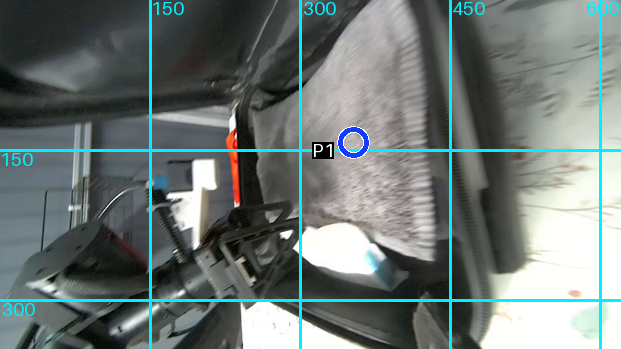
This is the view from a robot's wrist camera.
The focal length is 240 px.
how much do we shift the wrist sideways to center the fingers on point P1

right by 1.1 inches

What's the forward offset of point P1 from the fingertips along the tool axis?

6.8 inches

